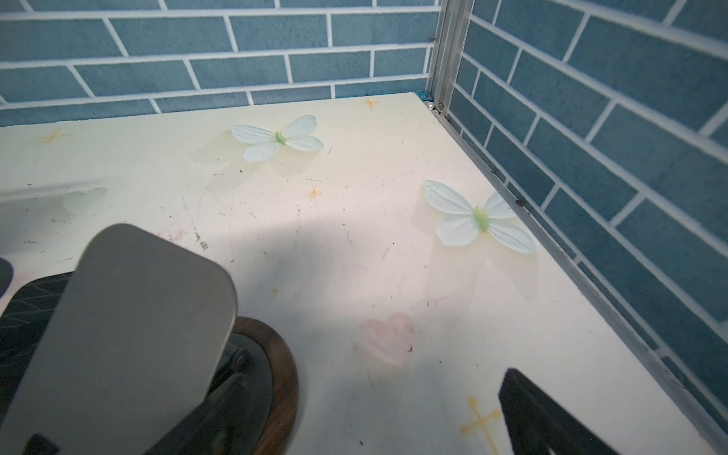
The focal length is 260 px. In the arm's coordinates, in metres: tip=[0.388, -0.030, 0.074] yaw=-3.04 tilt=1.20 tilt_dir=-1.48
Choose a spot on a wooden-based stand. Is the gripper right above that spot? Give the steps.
Wooden-based stand: at (284, 379)
Where the gripper would land: (364, 417)
Offset right in the picture ≈ -0.045 m
Offset up in the picture ≈ 0.015 m
Picture right, in the arm's axes = (cos(yaw), sin(yaw)) = (cos(-3.04), sin(-3.04)) = (-0.995, -0.101)
Picture up, in the arm's axes = (-sin(yaw), cos(yaw)) = (0.101, -0.995)
Move = offset right · picture right + offset up · picture up = -0.045 · (-0.995, -0.101) + 0.015 · (0.101, -0.995) = (0.046, -0.010) m
Target = tip + move = (0.388, -0.030) + (0.046, -0.010) = (0.434, -0.040) m
Distance to move = √(0.046² + (-0.010)²) = 0.047 m
Lined up (within 0.02 m)? 0.047 ≥ 0.02, so no
